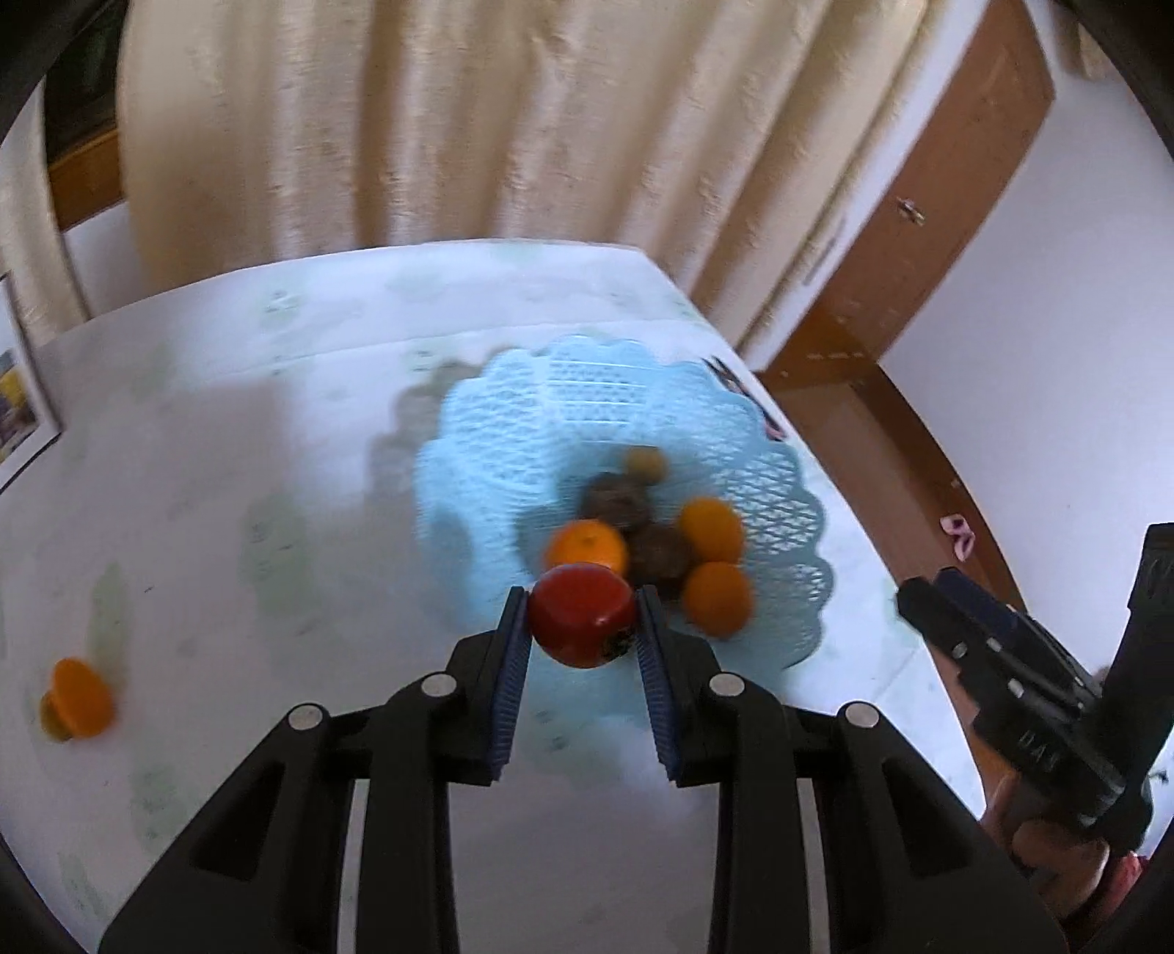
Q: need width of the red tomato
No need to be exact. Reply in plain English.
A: Side to side, the width of the red tomato is about 0.03 m.
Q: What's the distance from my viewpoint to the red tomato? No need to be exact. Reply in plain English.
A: The camera is separated from the red tomato by 0.11 m.
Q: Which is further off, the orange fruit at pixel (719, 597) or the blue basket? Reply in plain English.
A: Of the orange fruit at pixel (719, 597) and the blue basket, the one sitting further away is the blue basket.
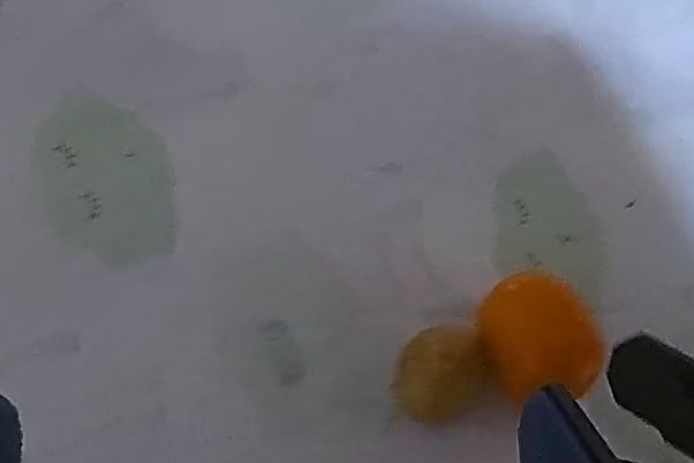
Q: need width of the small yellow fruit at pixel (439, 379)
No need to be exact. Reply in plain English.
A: Side to side, the width of the small yellow fruit at pixel (439, 379) is about 0.03 m.
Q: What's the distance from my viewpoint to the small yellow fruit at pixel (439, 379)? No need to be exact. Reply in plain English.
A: The camera is separated from the small yellow fruit at pixel (439, 379) by 0.18 m.
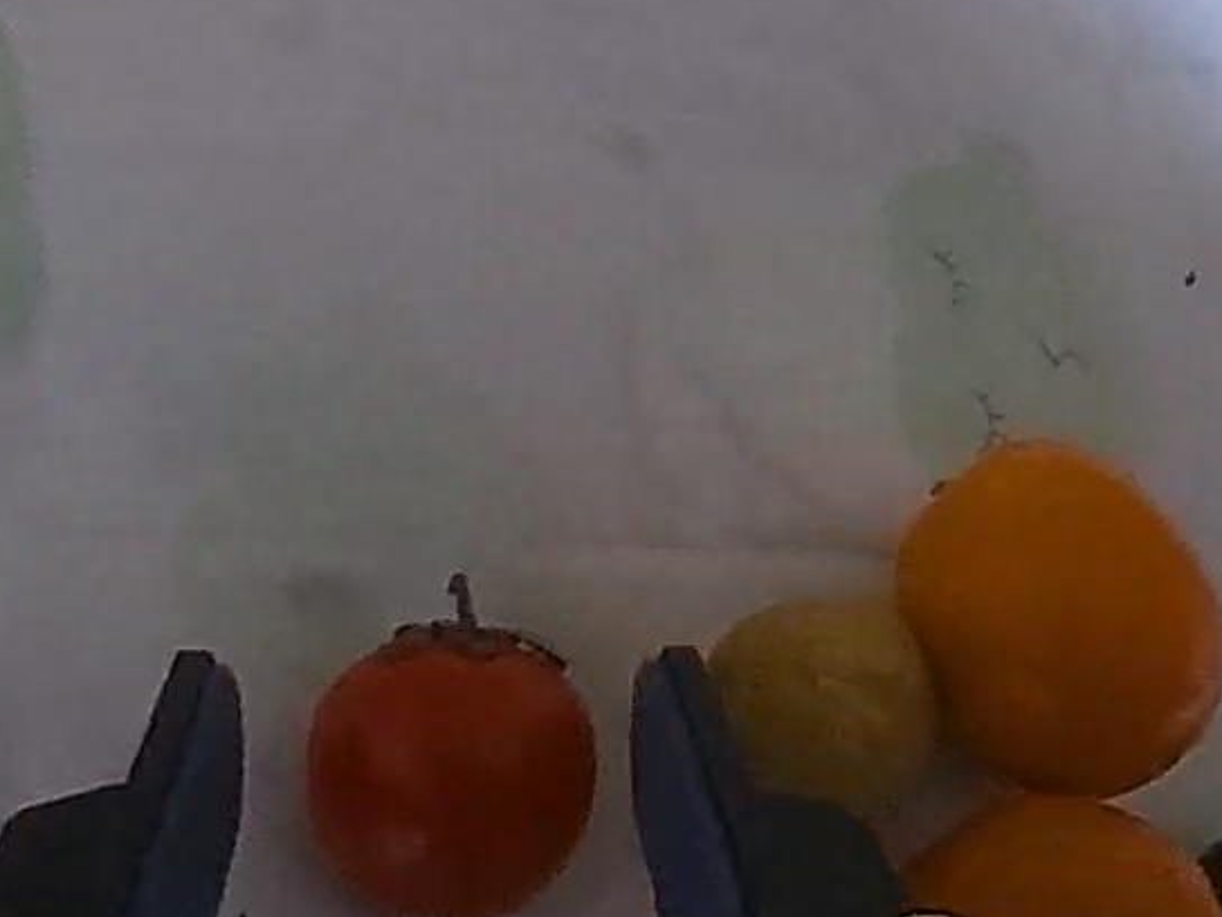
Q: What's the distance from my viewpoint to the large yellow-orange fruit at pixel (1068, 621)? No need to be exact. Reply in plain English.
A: The camera is separated from the large yellow-orange fruit at pixel (1068, 621) by 0.13 m.
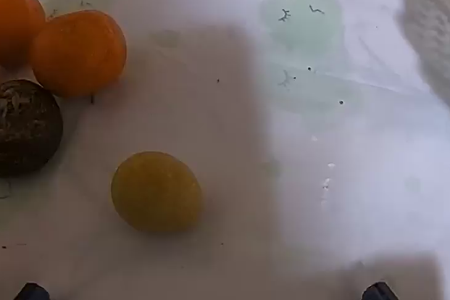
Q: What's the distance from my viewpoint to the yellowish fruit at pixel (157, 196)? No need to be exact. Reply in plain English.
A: The camera is separated from the yellowish fruit at pixel (157, 196) by 0.11 m.
